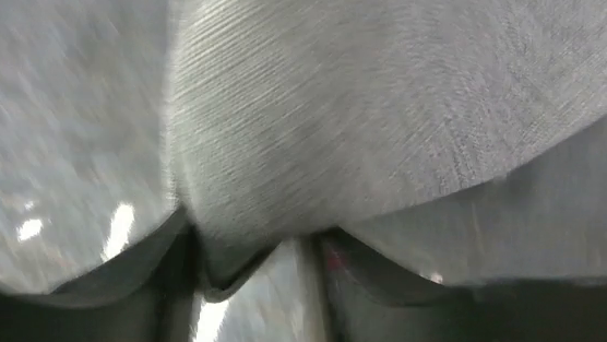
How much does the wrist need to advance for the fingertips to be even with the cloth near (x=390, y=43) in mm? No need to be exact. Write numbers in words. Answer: twenty-five millimetres
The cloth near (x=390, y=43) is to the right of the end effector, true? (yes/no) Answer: yes
